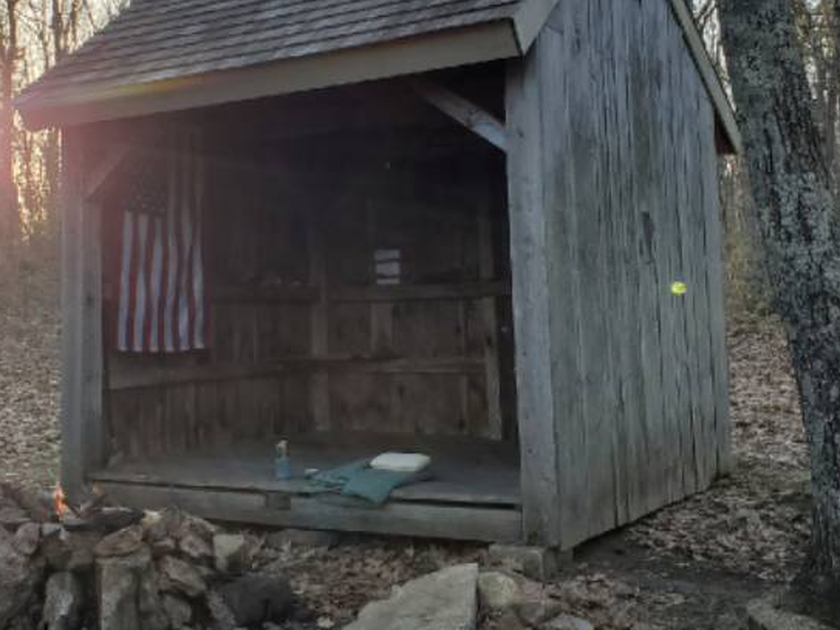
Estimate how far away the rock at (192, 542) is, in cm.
518.4
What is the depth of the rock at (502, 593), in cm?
470.3
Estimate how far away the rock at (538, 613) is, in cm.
471.5
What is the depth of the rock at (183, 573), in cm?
488.3
